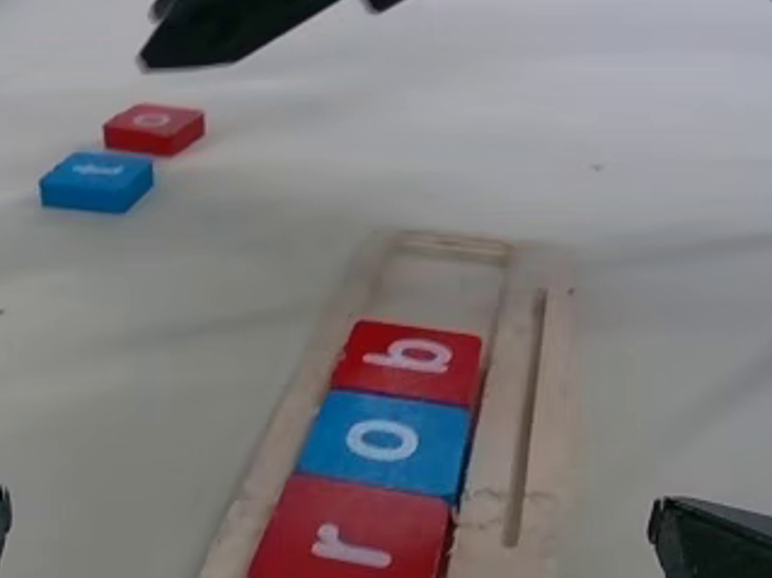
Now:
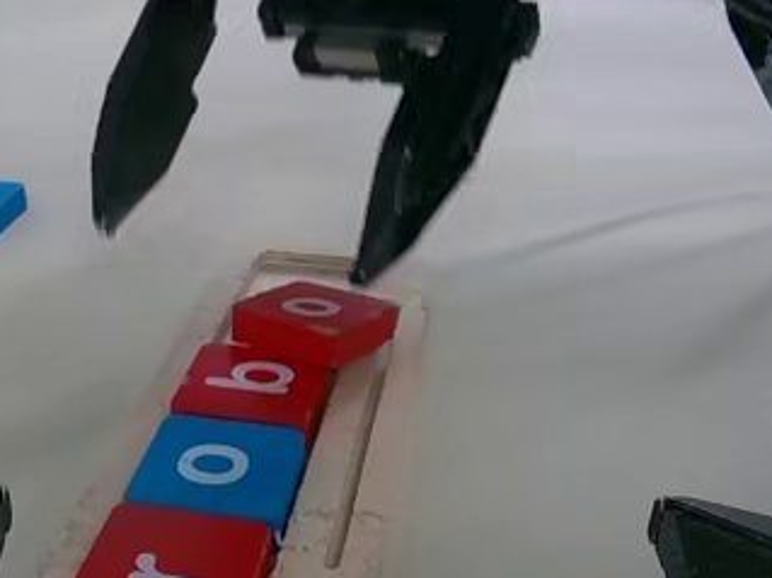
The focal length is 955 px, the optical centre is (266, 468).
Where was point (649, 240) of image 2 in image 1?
out of view
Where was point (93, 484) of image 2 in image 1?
[255, 456]
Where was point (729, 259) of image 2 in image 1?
out of view
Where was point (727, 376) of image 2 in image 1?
out of view
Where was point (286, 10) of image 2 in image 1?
moved
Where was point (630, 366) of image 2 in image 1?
out of view
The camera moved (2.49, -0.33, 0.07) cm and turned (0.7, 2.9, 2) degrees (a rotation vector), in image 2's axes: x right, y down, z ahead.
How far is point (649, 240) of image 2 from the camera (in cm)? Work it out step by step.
Same point in image 1: out of view, so can't triangulate
Estimated depth: about 31.7 cm
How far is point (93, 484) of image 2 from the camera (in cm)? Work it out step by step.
Same point in image 1: (255, 456)
Lens distortion: small
Corrected for the turn = (255, 456) rotated by (-0.7, -2.9, -2) degrees = (206, 469)
Disparity in x = 206 - 93 = 113 px
Pixels from centre = 206 - 266 = -60 px
Depth = (focal length * move right - pixels from centre * move ahead) / disparity = (955 * 2.49 - (-60) * 0.07) / 113 = (2377.95 - (-4.2)) / 113 = 2382.15 / 113 = 21.1 cm
